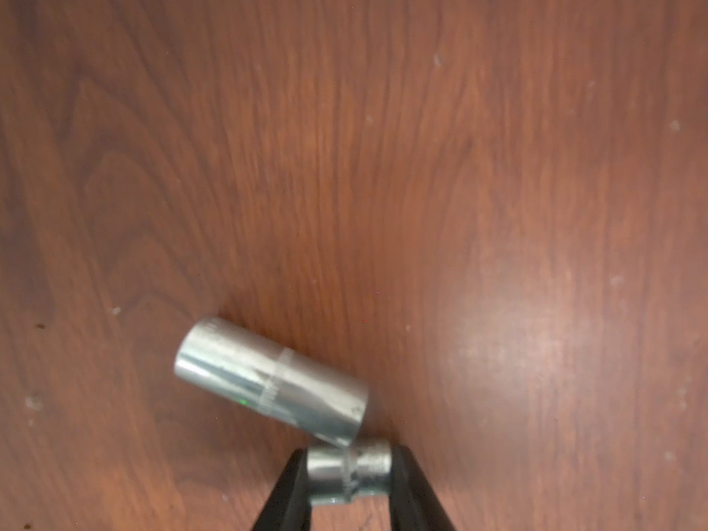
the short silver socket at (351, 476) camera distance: 8 cm
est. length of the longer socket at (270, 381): 5 cm
